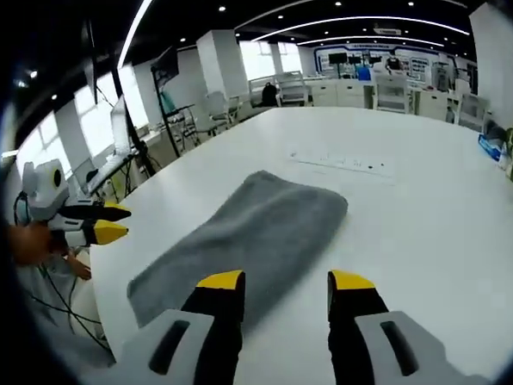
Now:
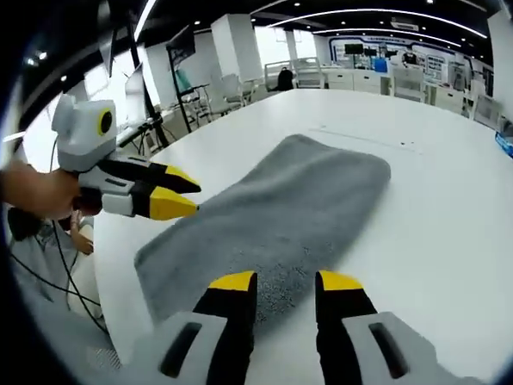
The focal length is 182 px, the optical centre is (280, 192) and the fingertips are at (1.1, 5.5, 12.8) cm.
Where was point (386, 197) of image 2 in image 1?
[346, 228]
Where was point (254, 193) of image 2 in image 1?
[217, 236]
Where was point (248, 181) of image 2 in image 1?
[213, 222]
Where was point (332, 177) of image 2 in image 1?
[287, 217]
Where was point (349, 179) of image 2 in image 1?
[304, 218]
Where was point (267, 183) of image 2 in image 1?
[228, 225]
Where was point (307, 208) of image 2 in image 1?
[266, 246]
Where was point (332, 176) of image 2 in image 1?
[287, 216]
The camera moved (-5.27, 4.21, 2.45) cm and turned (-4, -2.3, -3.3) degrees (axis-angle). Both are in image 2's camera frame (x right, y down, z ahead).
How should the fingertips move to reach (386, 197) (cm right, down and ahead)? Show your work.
In image 1: (346, 228)
Lens distortion: too large to triangulate
Estimated depth ~ 22.5 cm
Right of the camera ~ 15.0 cm
Down from the camera ~ 0.8 cm
Offset = (right, down, depth) - fingertips = (15.0, 0.8, 22.5) - (1.1, 5.5, 12.8) = (13.9, -4.7, 9.7) cm
Would the fingertips close on that exact spot? no
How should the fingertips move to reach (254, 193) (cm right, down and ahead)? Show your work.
In image 1: (217, 236)
Lens distortion: too large to triangulate
Estimated depth ~ 25.9 cm
Right of the camera = (x - centre x) * depth / focal length = (254 - 280) * 25.9 / 182 = -3.7 cm
Down from the camera = (y - centre y) * depth / focal length = (193 - 192) * 25.9 / 182 = 0.1 cm
Offset = (right, down, depth) - fingertips = (-3.7, 0.1, 25.9) - (1.1, 5.5, 12.8) = (-4.8, -5.4, 13.1) cm
Would the fingertips close on that exact spot? no
